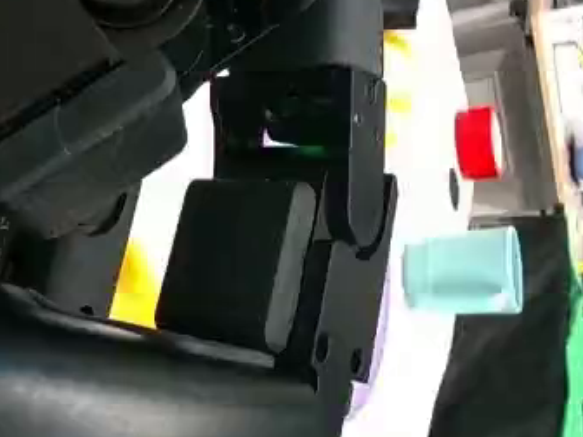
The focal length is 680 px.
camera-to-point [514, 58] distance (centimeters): 201.1
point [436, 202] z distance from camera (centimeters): 74.5
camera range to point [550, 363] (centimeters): 102.7
